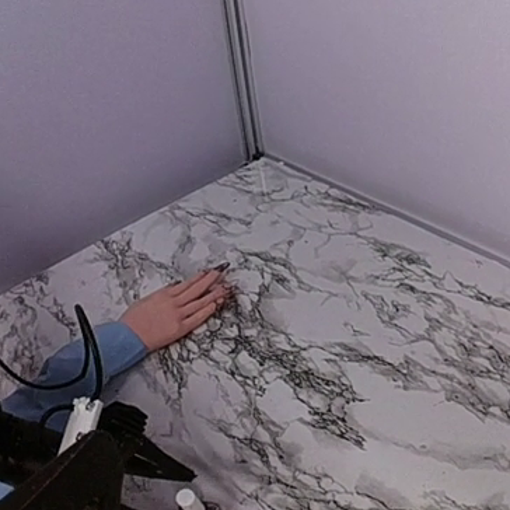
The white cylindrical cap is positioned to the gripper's left.
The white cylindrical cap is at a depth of 13 in.
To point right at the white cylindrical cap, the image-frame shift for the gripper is down.
